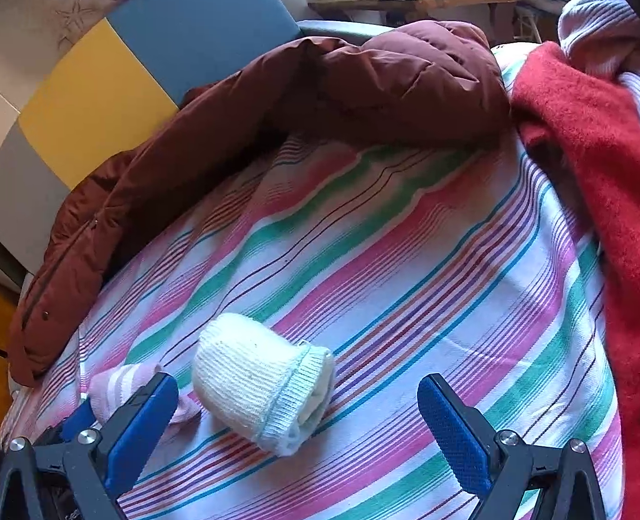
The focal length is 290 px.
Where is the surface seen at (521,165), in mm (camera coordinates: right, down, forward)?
(142, -70, 159)

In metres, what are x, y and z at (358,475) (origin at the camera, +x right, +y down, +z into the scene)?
(0.021, 0.105, 0.113)

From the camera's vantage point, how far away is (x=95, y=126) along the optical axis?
505 millimetres

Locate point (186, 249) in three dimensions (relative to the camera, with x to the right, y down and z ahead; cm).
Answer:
(-11.4, -1.1, 23.0)

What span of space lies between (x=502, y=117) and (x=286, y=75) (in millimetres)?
153

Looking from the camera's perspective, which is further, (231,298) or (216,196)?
(216,196)

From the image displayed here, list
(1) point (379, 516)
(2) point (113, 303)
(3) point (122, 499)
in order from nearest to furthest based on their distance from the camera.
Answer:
(1) point (379, 516)
(3) point (122, 499)
(2) point (113, 303)

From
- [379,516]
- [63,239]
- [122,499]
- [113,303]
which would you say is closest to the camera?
[379,516]

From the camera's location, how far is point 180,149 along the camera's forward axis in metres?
0.205

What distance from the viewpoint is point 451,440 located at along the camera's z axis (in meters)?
0.075

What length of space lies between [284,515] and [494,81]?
309 millimetres

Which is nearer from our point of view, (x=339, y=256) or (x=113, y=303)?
(x=339, y=256)

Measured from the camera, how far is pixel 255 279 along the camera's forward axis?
0.188 m

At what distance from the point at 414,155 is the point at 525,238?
0.098 meters

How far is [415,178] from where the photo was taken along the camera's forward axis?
0.615ft

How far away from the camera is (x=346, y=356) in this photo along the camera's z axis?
5.82 inches

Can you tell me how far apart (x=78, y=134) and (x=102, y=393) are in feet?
2.373

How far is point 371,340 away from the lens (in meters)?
0.148

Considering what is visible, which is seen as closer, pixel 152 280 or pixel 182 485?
pixel 182 485

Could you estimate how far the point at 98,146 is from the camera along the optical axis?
539 mm

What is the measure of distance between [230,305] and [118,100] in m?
0.684

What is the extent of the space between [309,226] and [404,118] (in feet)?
0.321

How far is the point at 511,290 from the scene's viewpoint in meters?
0.132
